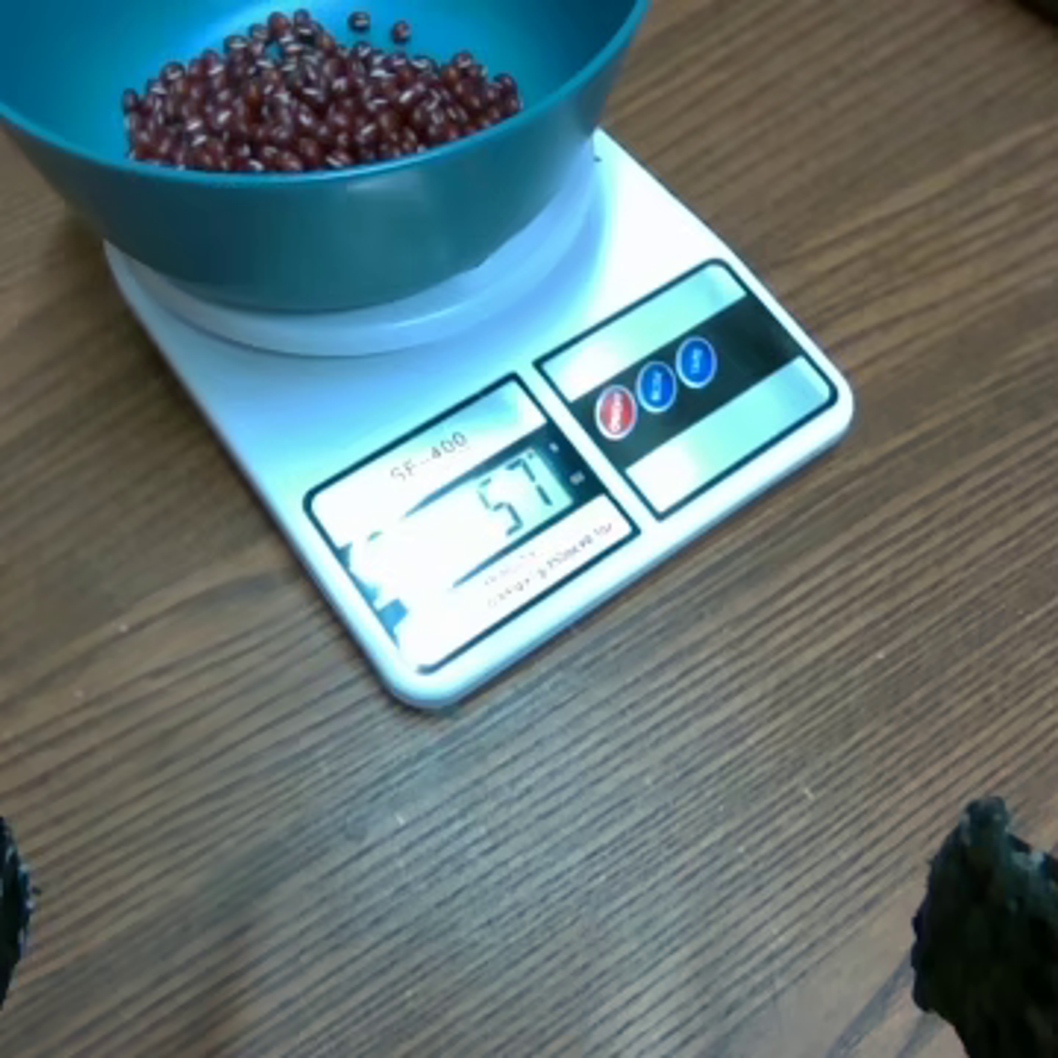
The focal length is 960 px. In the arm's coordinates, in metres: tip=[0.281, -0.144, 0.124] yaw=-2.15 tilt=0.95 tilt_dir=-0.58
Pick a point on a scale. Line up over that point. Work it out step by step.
Scale: at (498, 436)
Where the gripper would land: (479, 965)
Offset right in the image ≈ 0.003 m
Offset up in the image ≈ 0.125 m
Image right, in the arm's axes = (cos(yaw), sin(yaw)) = (cos(-2.15), sin(-2.15)) = (-0.547, -0.837)
Image up, in the arm's axes = (-sin(yaw), cos(yaw)) = (0.837, -0.547)
Move = offset right * image right + offset up * image up = 0.003 * (-0.547, -0.837) + 0.125 * (0.837, -0.547) = (0.103, -0.071) m
Target = tip + move = (0.281, -0.144) + (0.103, -0.071) = (0.384, -0.215) m
Distance to move = sqrt(0.103^2 + (-0.071)^2) = 0.125 m
Lined up already (within 0.02 m)? 0.125 >= 0.02, so no
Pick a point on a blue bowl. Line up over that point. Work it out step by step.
Blue bowl: at (315, 239)
Where the gripper would land: (479, 965)
Offset right in the image ≈ -0.036 m
Offset up in the image ≈ 0.130 m
Image right, in the arm's axes = (cos(yaw), sin(yaw)) = (cos(-2.15), sin(-2.15)) = (-0.547, -0.837)
Image up, in the arm's axes = (-sin(yaw), cos(yaw)) = (0.837, -0.547)
Move = offset right * image right + offset up * image up = -0.036 * (-0.547, -0.837) + 0.130 * (0.837, -0.547) = (0.129, -0.041) m
Target = tip + move = (0.281, -0.144) + (0.129, -0.041) = (0.410, -0.185) m
Distance to move = sqrt(0.129^2 + (-0.041)^2) = 0.135 m
Lined up already (within 0.02 m)? 0.135 >= 0.02, so no
